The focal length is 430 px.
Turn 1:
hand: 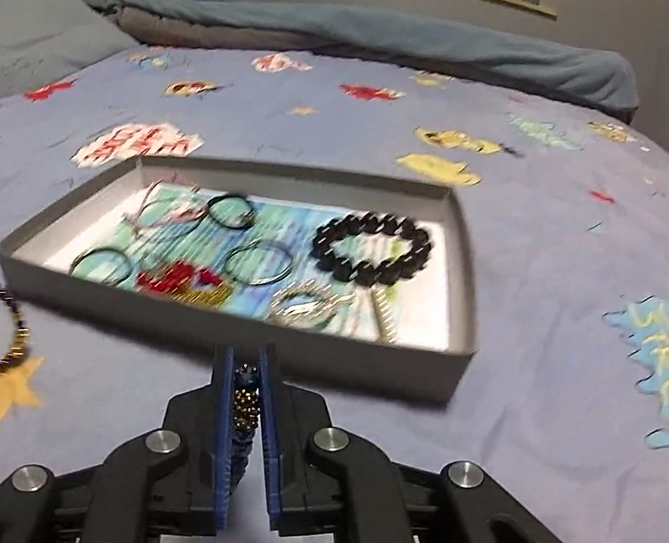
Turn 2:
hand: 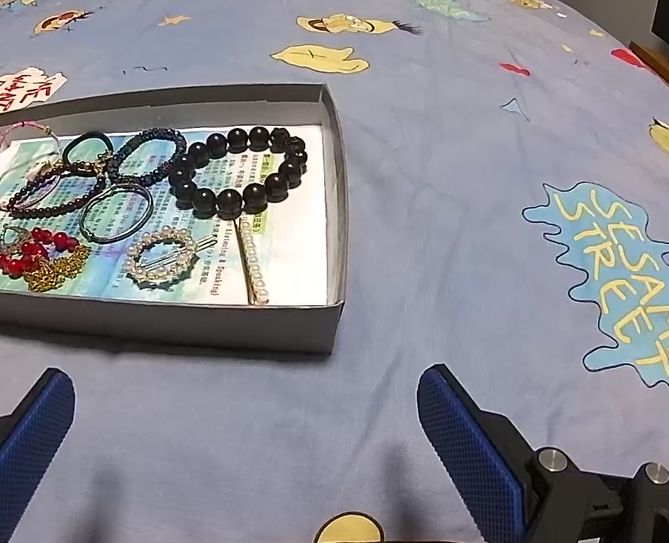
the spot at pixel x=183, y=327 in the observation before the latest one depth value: 20.4 cm.
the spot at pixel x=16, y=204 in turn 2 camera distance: 23.3 cm.
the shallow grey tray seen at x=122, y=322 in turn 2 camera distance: 16.4 cm.
